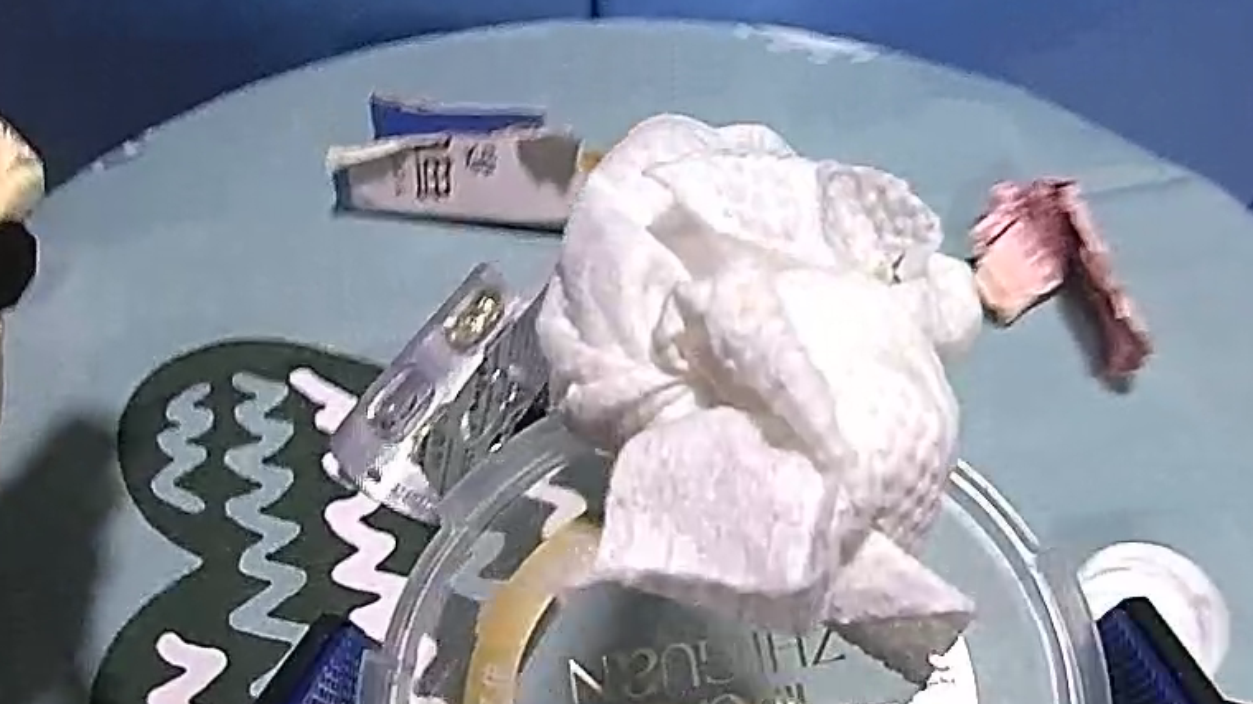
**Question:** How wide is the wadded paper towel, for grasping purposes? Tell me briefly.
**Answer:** 44 millimeters wide.

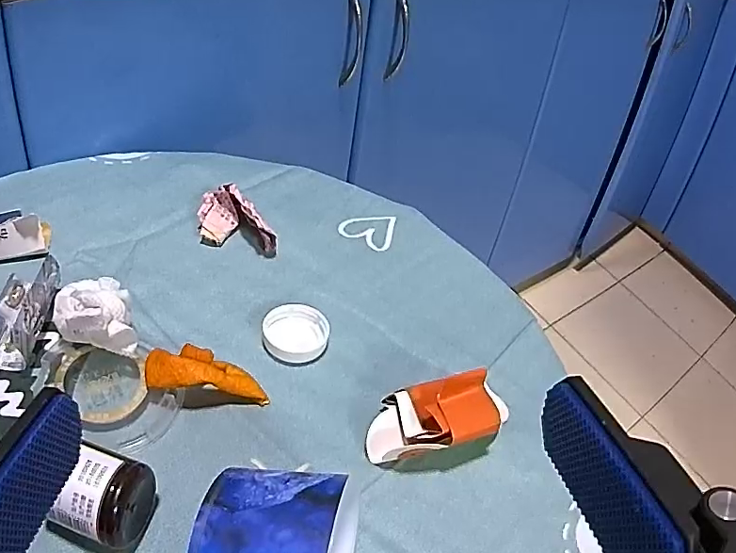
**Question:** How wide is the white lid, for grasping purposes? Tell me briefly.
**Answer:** 41 millimeters wide.

